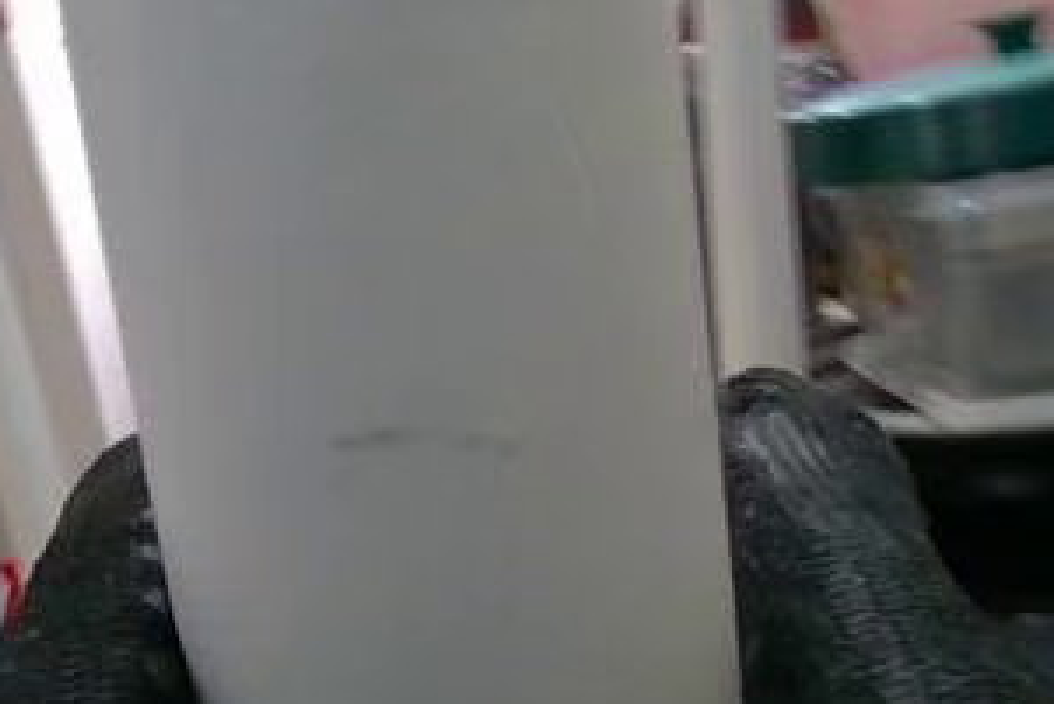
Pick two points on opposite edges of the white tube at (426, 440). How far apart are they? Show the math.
Actual size ~ 2.6 cm
Edge pixels: (152, 469), (709, 412)
Size in pixels = sqrt((709 - 152)**2 + (469 - 412)**2) = 560 px
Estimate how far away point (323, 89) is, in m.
0.059
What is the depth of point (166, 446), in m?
0.067
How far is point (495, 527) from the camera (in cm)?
6.1
